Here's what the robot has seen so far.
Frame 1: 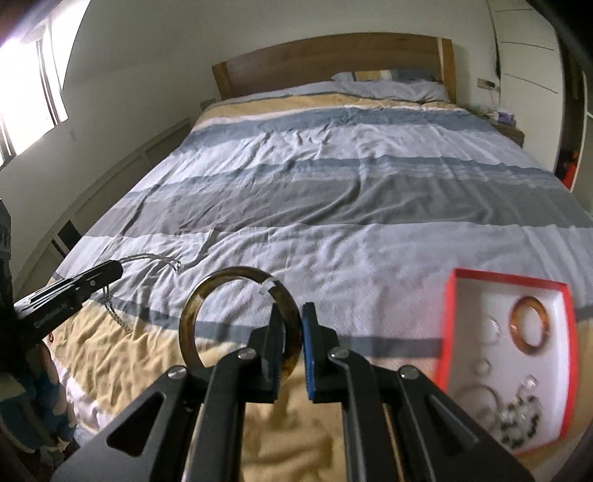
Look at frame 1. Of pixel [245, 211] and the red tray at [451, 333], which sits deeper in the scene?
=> pixel [245, 211]
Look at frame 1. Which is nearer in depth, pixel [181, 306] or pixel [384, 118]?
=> pixel [181, 306]
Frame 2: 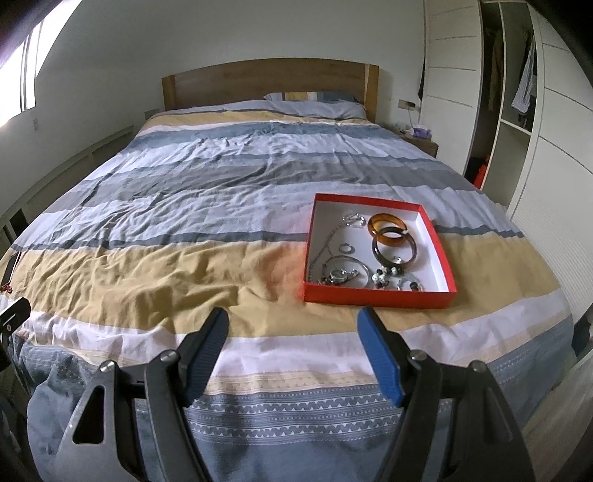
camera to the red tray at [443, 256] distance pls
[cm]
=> 28.5
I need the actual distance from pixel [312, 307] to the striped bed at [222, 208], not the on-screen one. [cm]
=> 27.9
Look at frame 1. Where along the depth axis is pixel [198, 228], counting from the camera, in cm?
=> 43.3
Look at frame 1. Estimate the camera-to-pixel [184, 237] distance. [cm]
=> 42.4
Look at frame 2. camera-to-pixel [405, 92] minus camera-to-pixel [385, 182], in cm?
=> 100.1
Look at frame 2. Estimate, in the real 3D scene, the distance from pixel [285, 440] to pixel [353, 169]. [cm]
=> 61.8
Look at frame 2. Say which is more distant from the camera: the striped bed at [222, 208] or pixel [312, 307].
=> striped bed at [222, 208]
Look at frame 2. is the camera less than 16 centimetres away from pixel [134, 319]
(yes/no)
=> no
